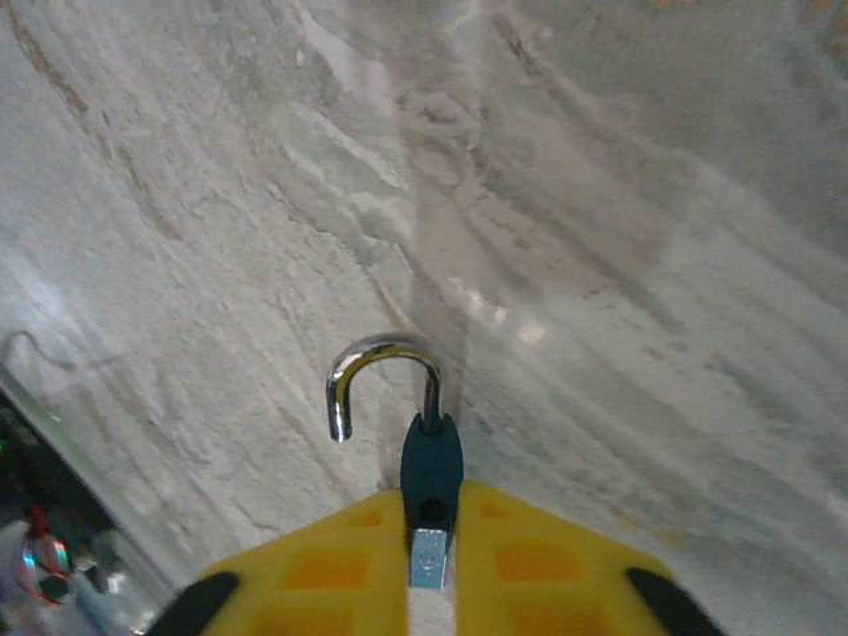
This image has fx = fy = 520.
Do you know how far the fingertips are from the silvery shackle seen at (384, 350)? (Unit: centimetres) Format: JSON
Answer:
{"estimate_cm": 3.2}
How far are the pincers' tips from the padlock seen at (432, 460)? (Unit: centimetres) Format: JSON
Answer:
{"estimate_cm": 1.0}
